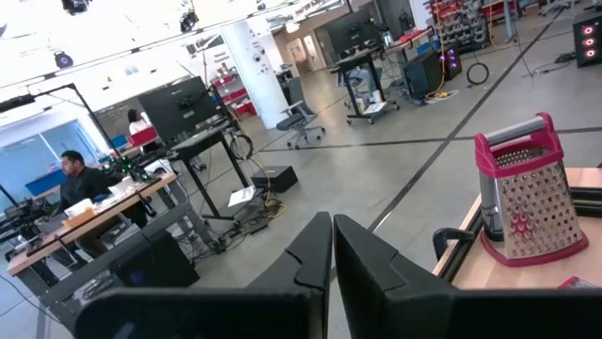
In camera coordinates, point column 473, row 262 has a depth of 0.59 metres.
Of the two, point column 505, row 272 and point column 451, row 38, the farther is point column 451, row 38.
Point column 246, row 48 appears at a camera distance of 5.18 metres.
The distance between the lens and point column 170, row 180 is 2.69 metres.
